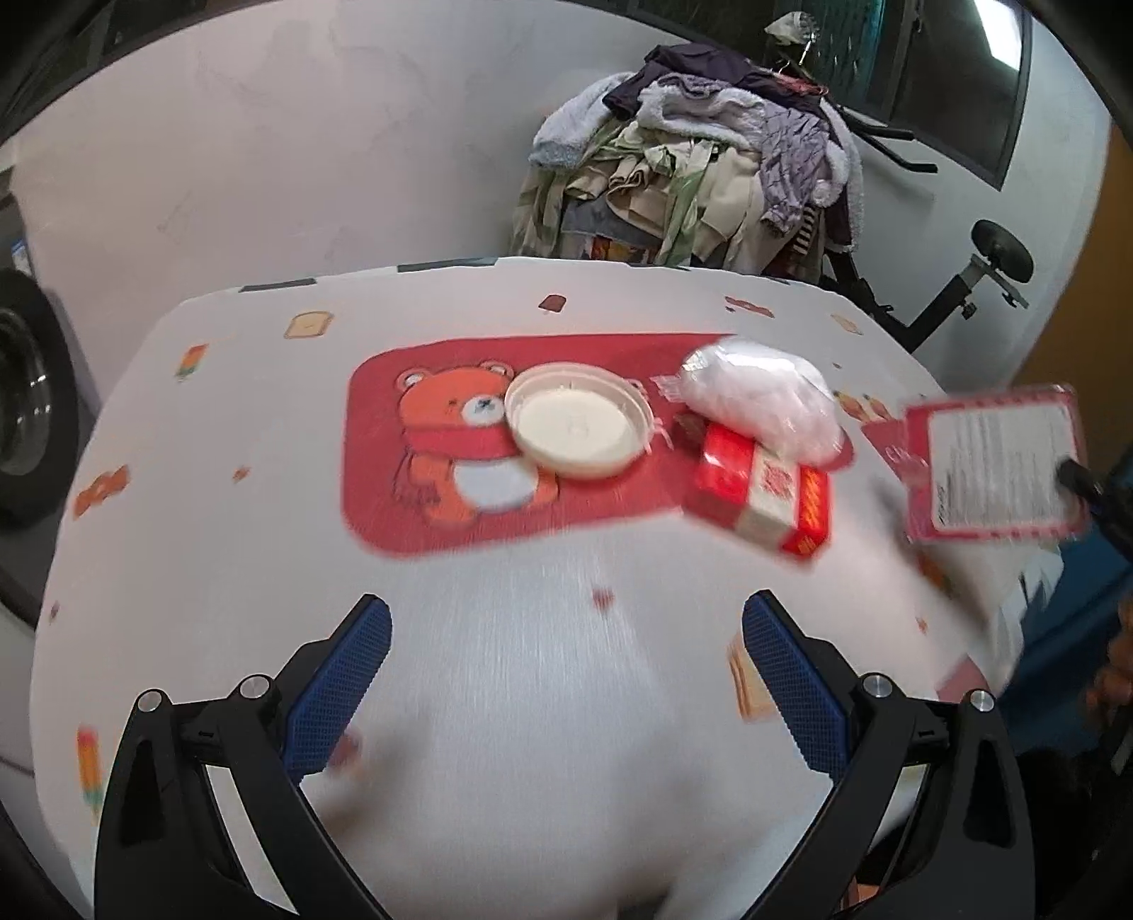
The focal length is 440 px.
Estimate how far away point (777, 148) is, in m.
0.59
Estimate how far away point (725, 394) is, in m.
0.23
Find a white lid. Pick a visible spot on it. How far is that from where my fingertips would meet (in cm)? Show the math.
Where the fingertips would meet: pixel (562, 584), depth ~ 13.1 cm
White lid: pixel (584, 423), depth ~ 26.3 cm
Ahead = object depth - fingertip depth = 26.3 - 13.1 = 13.2 cm
Right of the fingertips ~ 1.3 cm
Down from the fingertips ~ -6.3 cm
Straight-line distance = sqrt(ahead**2 + right**2 + down**2) = sqrt(13.2**2 + 1.3**2 + (-6.3)**2) = 14.7 cm
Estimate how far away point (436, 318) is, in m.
0.34
